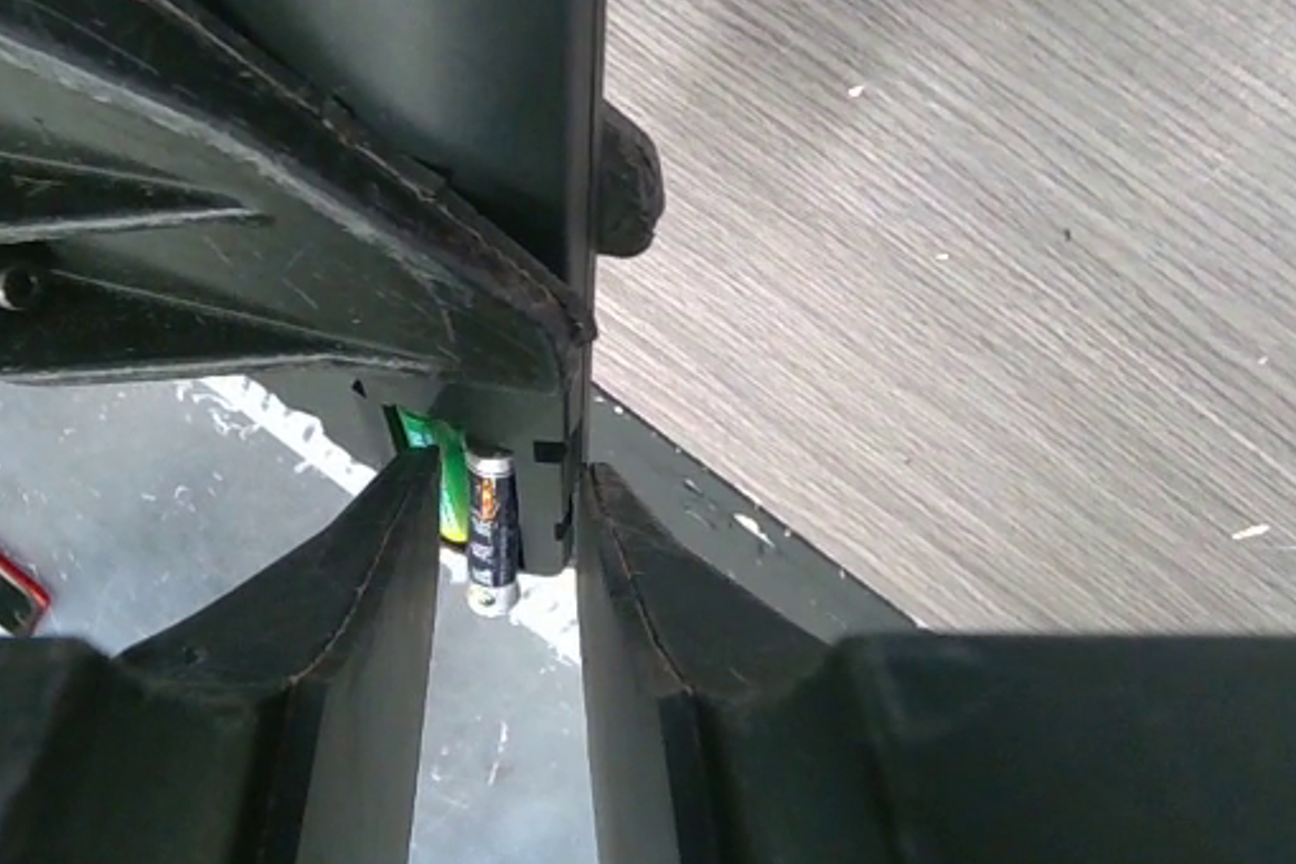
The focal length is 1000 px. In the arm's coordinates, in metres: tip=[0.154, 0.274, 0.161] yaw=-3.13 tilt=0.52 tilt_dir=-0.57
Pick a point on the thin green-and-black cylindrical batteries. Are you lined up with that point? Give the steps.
Thin green-and-black cylindrical batteries: pixel (491, 534)
Where the gripper would land: (503, 470)
Gap right in the image ≈ -0.003 m
Gap up in the image ≈ -0.018 m
Image right, in the arm's axes = (cos(yaw), sin(yaw)) = (cos(-3.13), sin(-3.13)) = (-1.000, -0.012)
Image up, in the arm's axes = (-sin(yaw), cos(yaw)) = (0.012, -1.000)
Move = gap right * image right + gap up * image up = -0.003 * (-1.000, -0.012) + (-0.018) * (0.012, -1.000) = (0.003, 0.018) m
New position = tip + move = (0.154, 0.274) + (0.003, 0.018) = (0.157, 0.292) m
Length of the move = sqrt(0.003^2 + 0.018^2) = 0.018 m
Lined up (within 0.02 m)? 0.018 < 0.02, so yes
